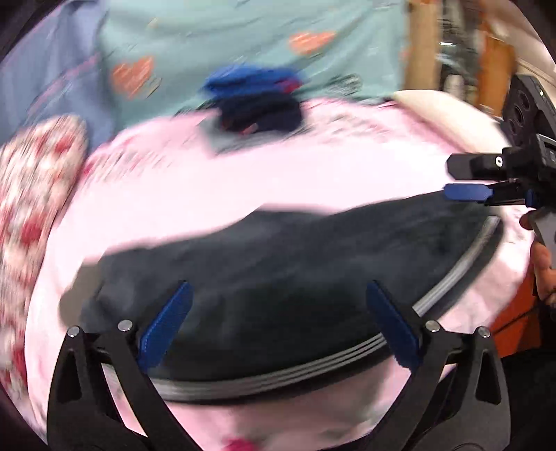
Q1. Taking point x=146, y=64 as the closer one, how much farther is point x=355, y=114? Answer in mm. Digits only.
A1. 212

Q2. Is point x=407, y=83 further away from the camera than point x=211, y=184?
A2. yes

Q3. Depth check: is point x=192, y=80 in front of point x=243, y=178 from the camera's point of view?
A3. no

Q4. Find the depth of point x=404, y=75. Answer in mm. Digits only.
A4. 718

